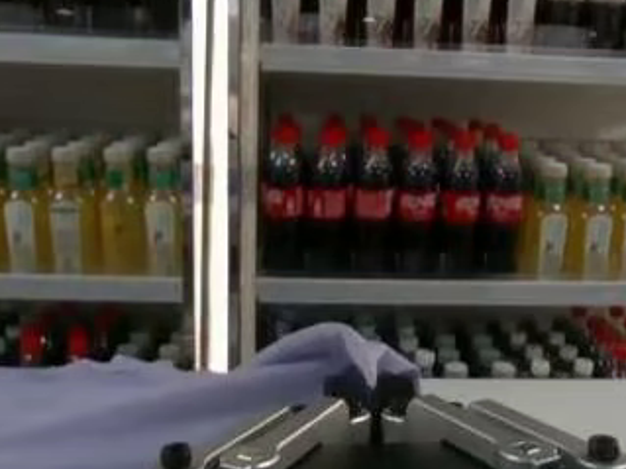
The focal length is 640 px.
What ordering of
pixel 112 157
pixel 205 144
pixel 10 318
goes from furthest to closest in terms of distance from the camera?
pixel 10 318, pixel 112 157, pixel 205 144

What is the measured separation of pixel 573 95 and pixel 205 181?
0.845 m

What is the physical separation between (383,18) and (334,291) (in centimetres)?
43.1

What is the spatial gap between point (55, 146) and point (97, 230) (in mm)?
169

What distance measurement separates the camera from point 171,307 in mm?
1252

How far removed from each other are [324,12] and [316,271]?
405 mm

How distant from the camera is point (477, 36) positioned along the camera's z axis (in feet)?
3.283

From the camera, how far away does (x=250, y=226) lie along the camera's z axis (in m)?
0.992

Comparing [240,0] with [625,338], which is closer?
[240,0]

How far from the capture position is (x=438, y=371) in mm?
1075

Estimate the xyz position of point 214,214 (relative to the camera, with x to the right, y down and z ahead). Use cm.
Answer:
(-13.3, -2.6, 88.9)

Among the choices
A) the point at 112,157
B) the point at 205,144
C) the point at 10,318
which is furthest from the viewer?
the point at 10,318

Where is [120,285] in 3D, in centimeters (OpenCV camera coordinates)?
(-29.5, 7.9, 100.8)

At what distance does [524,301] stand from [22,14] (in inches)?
35.17

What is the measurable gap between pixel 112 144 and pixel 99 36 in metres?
0.212

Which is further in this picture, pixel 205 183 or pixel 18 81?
pixel 18 81

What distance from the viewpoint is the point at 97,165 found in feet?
3.493

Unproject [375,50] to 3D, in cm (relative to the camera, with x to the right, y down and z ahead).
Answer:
(9.5, -27.7, 96.4)

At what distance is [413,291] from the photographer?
1.006 meters

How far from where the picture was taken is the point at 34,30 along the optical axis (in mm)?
992

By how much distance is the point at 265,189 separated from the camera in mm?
1009

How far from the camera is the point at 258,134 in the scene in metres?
1.002

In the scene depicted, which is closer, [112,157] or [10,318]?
[112,157]
